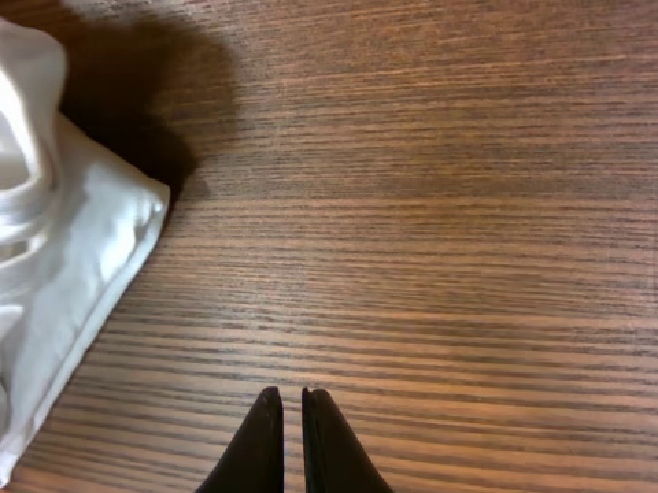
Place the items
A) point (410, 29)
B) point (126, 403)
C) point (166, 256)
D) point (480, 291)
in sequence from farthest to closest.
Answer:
point (126, 403) → point (166, 256) → point (480, 291) → point (410, 29)

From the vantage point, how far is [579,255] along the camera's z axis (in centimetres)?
11.9

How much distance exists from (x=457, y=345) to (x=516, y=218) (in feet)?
0.139

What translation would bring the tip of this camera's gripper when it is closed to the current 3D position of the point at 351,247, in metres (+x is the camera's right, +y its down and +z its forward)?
(0.013, -0.034, 0.038)

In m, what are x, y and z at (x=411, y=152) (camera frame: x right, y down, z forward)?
(0.022, -0.025, 0.119)

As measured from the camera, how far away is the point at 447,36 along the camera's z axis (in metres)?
0.107

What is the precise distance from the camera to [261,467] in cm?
6.0

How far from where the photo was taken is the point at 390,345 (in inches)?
5.60

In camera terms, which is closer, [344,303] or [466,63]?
[466,63]

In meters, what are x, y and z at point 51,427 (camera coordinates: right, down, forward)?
(-0.132, 0.086, 0.202)

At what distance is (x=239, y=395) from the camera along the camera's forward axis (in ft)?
0.543

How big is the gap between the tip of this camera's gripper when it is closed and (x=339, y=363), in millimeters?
56

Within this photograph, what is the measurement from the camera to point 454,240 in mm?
125

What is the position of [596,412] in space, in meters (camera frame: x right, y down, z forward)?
(0.078, 0.049, 0.134)

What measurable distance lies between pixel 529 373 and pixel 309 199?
0.272ft

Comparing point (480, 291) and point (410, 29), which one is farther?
point (480, 291)

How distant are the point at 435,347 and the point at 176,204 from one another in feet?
0.306

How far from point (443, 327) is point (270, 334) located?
5.7cm

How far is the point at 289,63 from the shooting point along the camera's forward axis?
0.117m

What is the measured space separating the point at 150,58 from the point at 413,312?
10.8cm

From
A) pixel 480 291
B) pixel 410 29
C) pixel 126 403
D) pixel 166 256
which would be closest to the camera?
pixel 410 29

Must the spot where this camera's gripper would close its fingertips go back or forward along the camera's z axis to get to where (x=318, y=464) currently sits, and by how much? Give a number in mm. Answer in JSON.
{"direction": "back", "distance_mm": 32}

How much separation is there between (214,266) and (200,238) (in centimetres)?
1.0

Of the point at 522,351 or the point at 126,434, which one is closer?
the point at 522,351

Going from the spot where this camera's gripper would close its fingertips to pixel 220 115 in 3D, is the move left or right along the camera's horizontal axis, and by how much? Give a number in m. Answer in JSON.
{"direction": "left", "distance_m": 0.026}

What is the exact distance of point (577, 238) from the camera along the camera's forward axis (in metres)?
0.118

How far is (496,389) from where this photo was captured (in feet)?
0.456
